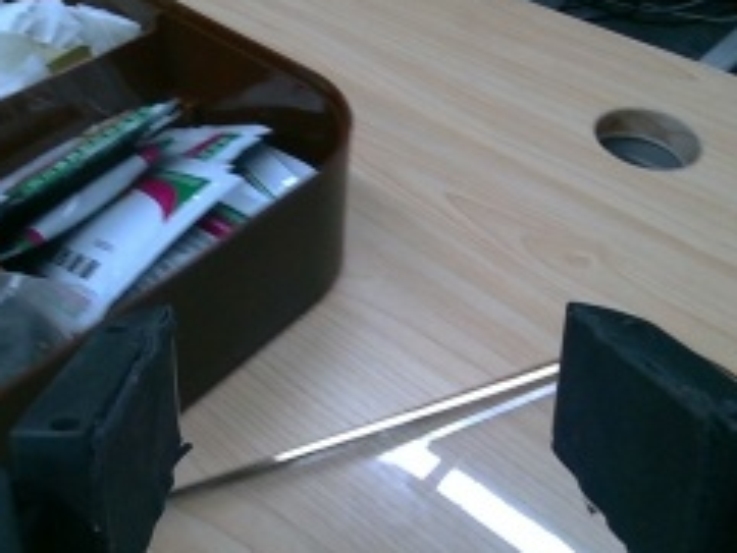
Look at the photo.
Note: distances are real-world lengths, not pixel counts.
1. I'd like to know the distance between pixel (655,551) and pixel (683,62).
37.2 cm
2. Quick one: depth of pixel (374,145)?
32.3 cm
3. Which is nearer in depth, pixel (4,129) or pixel (316,496)?
pixel (316,496)
4. Taking 30 cm as the threshold, is pixel (56,190) beyond it from the camera? Return a boolean.
false
5. Which lies at the greater depth: pixel (683,62) or pixel (655,551)?
pixel (683,62)
6. How much is the distance from pixel (463,267) to pixel (56,190)?
15.5 cm
